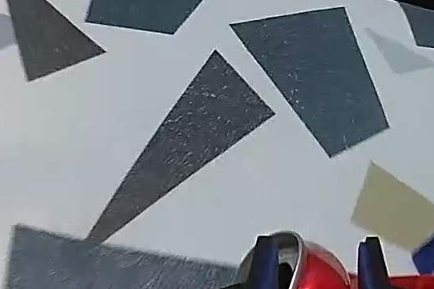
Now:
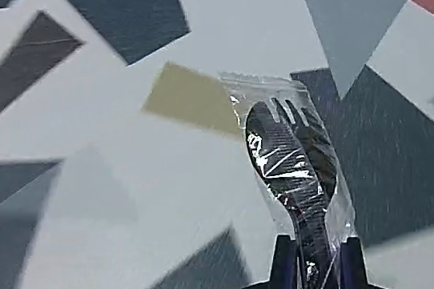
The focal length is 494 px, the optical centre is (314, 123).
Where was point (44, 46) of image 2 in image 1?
[224, 103]
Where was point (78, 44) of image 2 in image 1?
[267, 113]
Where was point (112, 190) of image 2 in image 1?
out of view
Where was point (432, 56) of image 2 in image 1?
out of view
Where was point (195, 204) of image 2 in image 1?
out of view
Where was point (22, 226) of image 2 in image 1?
out of view
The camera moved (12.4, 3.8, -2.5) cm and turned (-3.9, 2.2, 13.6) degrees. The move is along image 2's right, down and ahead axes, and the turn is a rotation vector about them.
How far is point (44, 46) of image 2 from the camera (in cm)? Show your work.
In image 1: (224, 103)
Lens distortion: too large to triangulate
Depth ≈ 31.1 cm
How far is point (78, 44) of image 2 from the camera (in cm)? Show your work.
In image 1: (267, 113)
Lens distortion: too large to triangulate
Depth ≈ 31.9 cm
